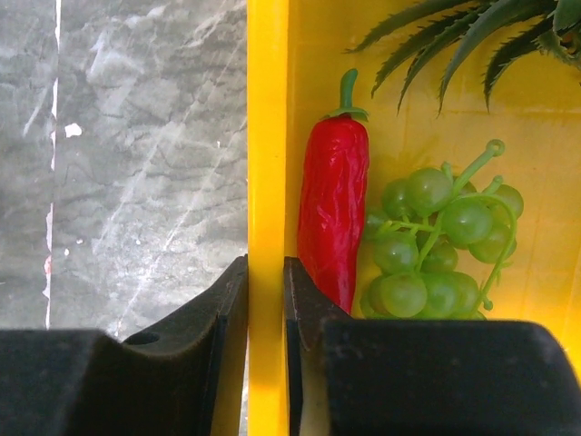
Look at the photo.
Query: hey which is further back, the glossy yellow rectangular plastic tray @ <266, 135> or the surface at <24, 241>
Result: surface at <24, 241>
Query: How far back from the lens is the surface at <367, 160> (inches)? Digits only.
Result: 7
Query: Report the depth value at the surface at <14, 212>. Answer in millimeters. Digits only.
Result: 188
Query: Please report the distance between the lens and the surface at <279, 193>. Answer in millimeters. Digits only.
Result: 130
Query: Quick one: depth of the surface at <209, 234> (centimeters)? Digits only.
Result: 20
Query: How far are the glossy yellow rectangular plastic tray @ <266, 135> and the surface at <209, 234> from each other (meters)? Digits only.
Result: 0.09
